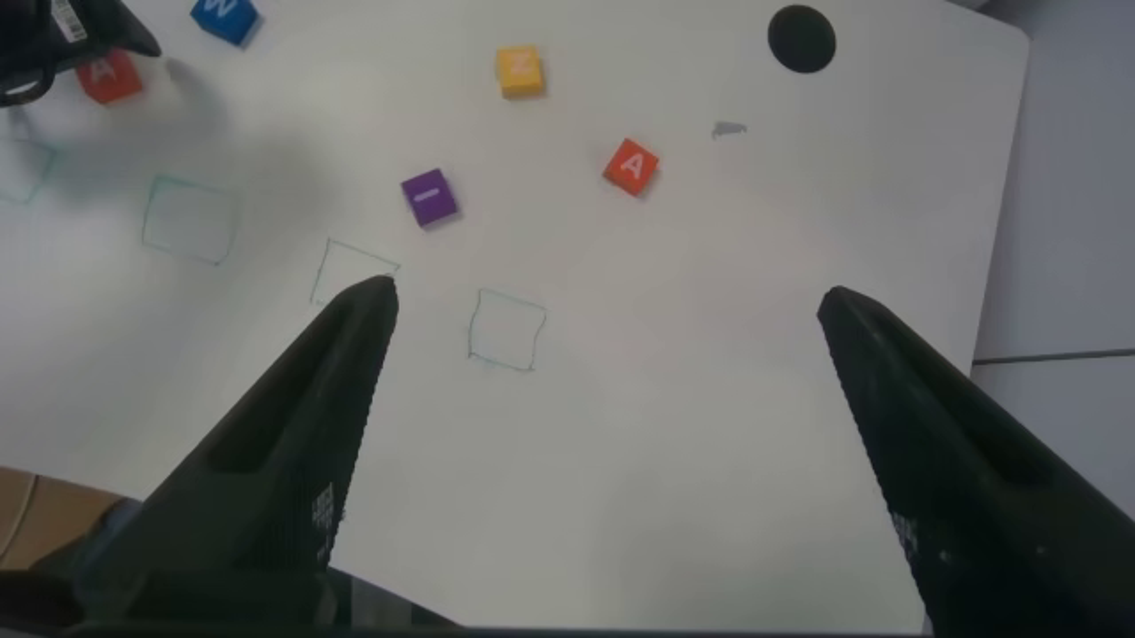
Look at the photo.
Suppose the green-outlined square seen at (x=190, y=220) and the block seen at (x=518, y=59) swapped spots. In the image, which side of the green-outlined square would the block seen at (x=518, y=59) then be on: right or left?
left
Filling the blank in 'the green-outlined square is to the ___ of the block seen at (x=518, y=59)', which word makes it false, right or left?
right
